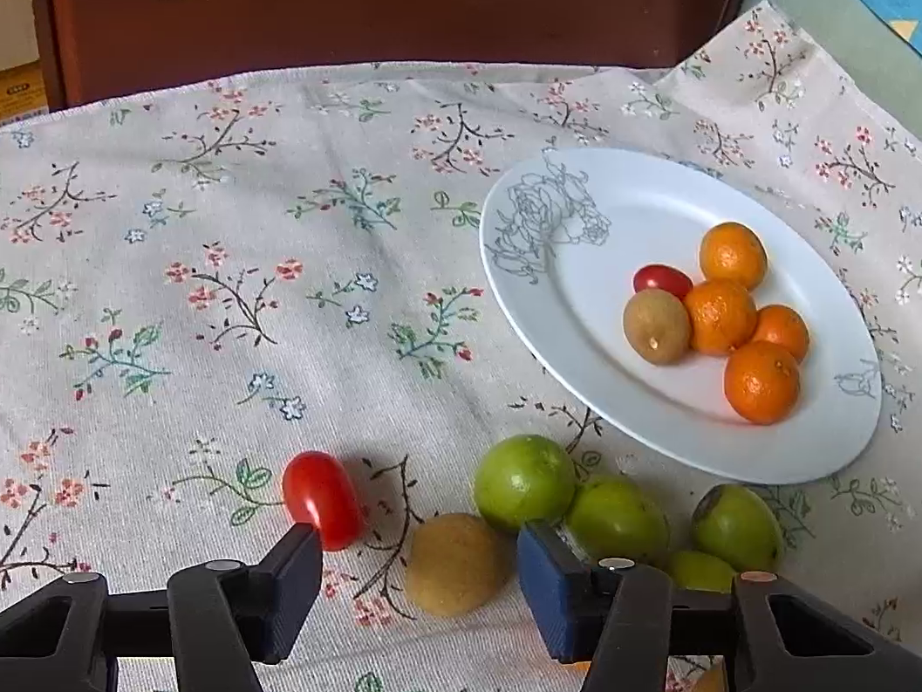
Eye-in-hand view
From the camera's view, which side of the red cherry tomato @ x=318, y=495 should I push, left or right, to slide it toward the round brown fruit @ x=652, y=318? Left
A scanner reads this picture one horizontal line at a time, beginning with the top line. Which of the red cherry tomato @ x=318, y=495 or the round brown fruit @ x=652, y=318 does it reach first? The round brown fruit
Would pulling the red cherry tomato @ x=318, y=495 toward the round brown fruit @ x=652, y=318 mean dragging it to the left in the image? No
